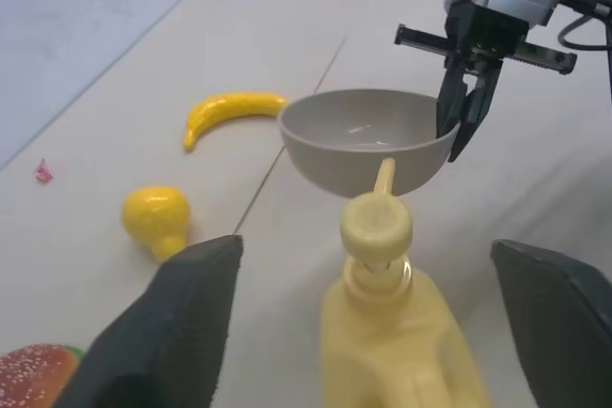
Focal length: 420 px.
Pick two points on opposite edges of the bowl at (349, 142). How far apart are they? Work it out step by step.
Physical size: about 10.5 cm
Edges: (286, 146), (453, 138)
Size in pixels = sqrt((453 - 286)^2 + (146 - 138)^2) = 167 px
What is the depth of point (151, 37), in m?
0.74
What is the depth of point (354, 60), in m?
0.62
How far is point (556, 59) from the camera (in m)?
0.29
